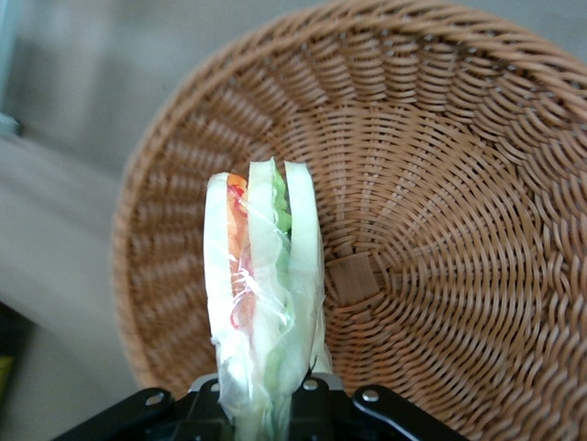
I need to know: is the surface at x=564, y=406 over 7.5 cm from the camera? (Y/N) Y
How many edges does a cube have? A cube has 12 edges.
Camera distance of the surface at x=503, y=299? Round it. about 21 cm
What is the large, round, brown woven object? It is a wicker basket.
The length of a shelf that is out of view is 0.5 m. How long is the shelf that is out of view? The shelf is 0.5 m long.
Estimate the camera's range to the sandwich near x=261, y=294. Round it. about 13 cm
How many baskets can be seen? One basket.
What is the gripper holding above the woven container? The gripper is holding a wrapped sandwich above it.
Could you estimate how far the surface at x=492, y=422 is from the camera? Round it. about 21 cm
